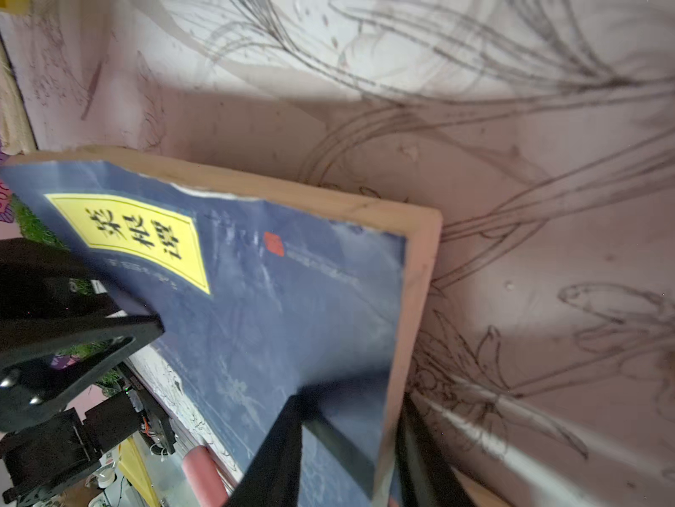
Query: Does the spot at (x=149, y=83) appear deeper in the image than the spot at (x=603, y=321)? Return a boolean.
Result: true
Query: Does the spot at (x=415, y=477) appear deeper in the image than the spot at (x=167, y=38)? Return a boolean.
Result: false
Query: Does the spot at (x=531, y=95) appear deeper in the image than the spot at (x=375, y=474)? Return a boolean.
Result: false
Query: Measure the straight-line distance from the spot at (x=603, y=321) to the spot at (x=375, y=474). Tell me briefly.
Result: Estimated: 7.2 centimeters.
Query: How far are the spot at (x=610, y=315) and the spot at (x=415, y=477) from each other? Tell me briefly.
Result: About 5.5 centimeters.
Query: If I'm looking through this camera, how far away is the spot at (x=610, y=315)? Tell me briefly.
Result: The camera is 6.0 centimeters from the spot at (x=610, y=315).
